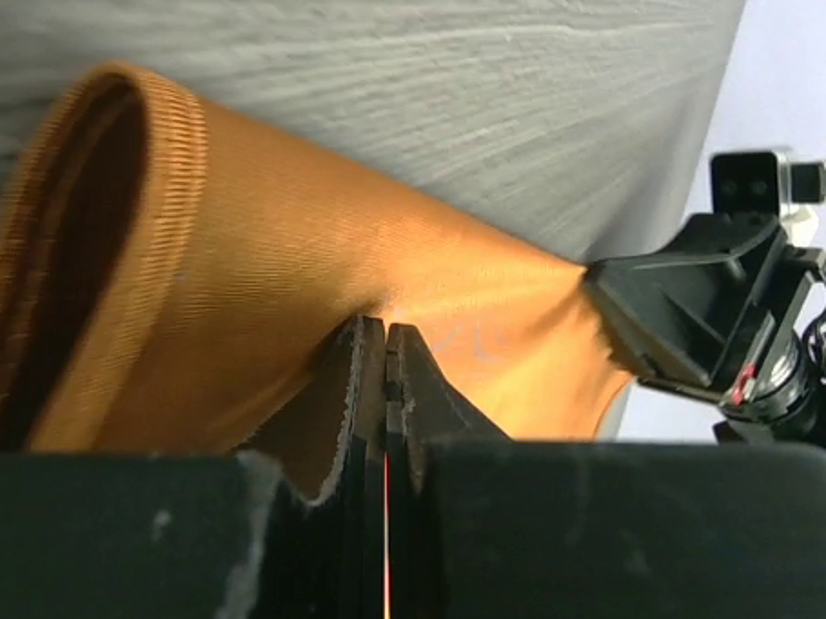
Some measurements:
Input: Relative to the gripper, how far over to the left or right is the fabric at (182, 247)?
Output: Left 23 mm.
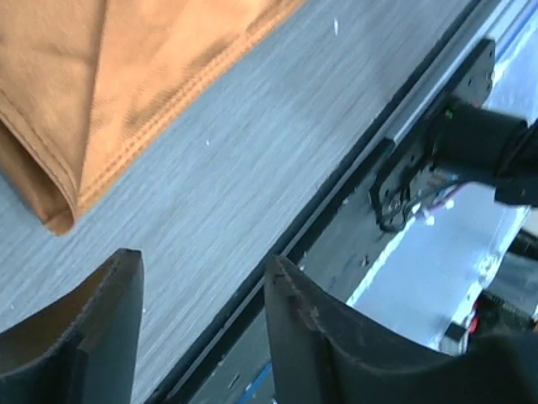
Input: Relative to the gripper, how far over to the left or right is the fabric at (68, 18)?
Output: Left 46 mm.
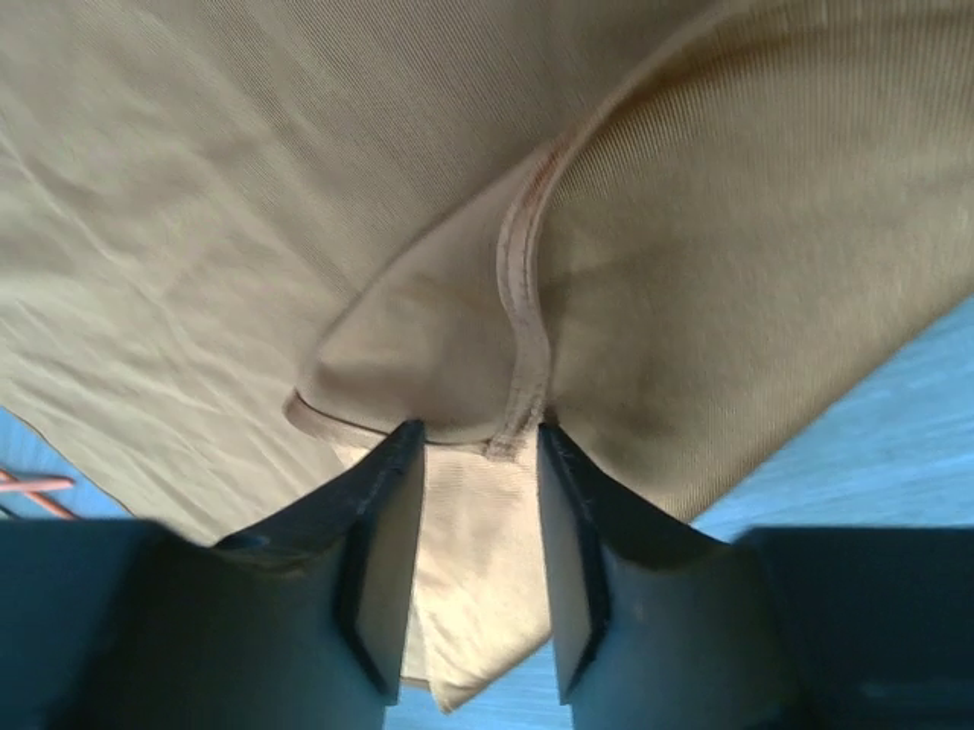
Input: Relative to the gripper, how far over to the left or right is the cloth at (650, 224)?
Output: Right 32 mm.
